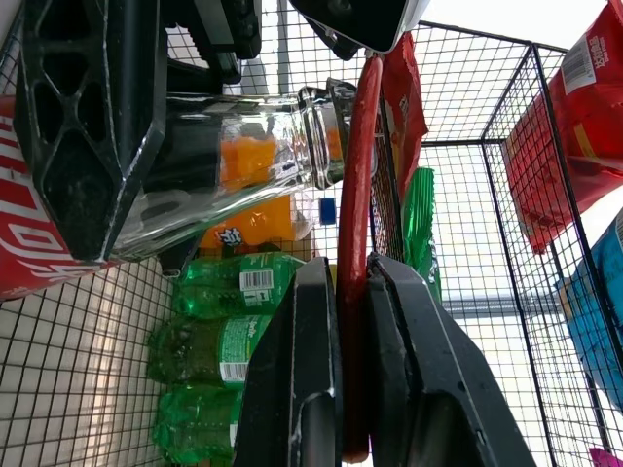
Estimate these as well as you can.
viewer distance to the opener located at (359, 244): 0.08 meters
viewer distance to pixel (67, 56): 0.07 meters
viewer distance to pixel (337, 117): 0.11 meters
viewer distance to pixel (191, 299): 0.37 meters
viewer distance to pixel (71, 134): 0.07 meters
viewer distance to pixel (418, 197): 0.22 meters
